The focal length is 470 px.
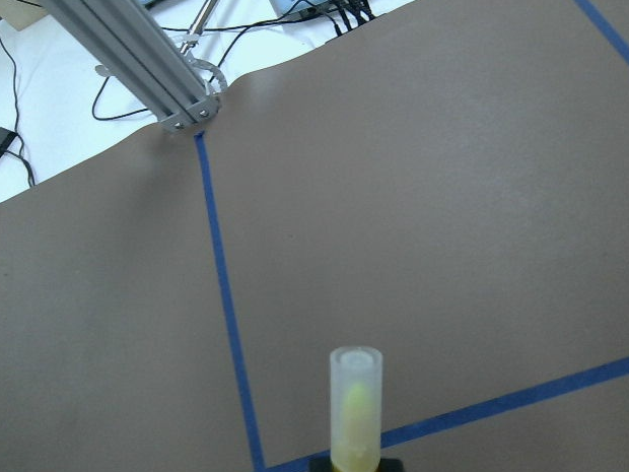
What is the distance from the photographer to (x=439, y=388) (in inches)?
13.31

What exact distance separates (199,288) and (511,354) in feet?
0.909

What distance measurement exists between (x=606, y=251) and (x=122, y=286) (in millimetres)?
435

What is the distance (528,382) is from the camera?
0.320 m

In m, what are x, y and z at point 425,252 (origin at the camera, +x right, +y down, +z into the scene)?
(0.091, 0.013, 0.382)

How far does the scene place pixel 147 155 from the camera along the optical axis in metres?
0.547

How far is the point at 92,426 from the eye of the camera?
42.8cm

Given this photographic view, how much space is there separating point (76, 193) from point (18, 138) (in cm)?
39.2

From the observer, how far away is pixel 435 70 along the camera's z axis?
1.478 ft

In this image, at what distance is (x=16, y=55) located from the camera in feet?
3.168

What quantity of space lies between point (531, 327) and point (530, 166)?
0.432 feet

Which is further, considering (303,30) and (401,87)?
(303,30)

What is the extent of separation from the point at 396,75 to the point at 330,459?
39.5 cm

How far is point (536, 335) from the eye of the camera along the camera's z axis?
329mm

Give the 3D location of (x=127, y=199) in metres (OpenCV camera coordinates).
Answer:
(-0.212, -0.041, 0.531)

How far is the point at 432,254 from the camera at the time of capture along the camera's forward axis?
0.379 m

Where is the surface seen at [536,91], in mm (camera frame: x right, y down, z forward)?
(193, -125, 404)

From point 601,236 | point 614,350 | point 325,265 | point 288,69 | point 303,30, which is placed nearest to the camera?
point 614,350

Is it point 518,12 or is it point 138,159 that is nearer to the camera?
point 518,12

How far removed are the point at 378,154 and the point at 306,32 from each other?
33.3 centimetres

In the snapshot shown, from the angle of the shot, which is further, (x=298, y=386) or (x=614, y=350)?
(x=298, y=386)

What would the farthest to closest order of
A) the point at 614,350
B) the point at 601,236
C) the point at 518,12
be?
the point at 518,12 > the point at 601,236 > the point at 614,350

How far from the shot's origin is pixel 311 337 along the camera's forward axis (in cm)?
38.8
